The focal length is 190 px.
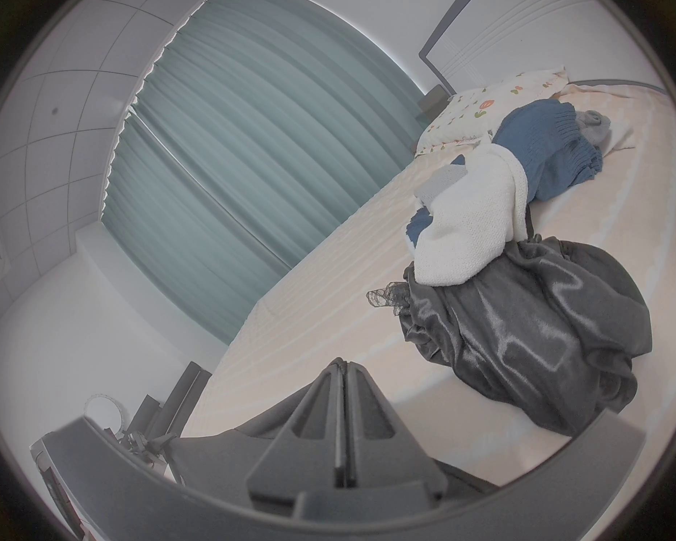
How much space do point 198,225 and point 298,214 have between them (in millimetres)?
966

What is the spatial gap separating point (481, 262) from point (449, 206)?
6.3 cm

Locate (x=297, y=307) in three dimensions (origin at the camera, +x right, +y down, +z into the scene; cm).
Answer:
(-14.0, 12.9, 63.8)

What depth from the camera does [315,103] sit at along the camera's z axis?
3.474ft

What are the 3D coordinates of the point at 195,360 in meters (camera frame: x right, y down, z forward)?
(-1.720, 1.086, 1.803)

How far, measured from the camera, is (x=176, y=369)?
158.6cm

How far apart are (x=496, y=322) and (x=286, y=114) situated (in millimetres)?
1603

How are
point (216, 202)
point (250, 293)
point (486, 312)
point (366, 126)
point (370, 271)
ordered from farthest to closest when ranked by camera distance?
point (250, 293), point (216, 202), point (366, 126), point (370, 271), point (486, 312)

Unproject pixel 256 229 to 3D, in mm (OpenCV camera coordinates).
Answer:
(-689, -350, 1501)

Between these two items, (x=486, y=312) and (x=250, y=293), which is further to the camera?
(x=250, y=293)

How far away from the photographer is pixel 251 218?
1.46 m

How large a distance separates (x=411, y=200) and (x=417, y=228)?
1.155 feet

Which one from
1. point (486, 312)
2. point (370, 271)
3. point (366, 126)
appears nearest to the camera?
point (486, 312)

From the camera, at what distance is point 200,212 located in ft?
4.60

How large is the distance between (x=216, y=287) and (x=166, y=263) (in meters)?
0.68

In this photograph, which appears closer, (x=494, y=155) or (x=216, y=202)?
(x=494, y=155)

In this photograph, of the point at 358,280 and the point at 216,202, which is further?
the point at 216,202

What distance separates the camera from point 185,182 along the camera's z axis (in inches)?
49.58

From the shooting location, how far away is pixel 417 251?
0.20 m

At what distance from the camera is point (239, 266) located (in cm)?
165.6

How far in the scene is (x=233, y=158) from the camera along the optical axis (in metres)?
1.22

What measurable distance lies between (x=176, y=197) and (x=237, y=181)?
2.186ft

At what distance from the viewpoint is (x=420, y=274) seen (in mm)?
187
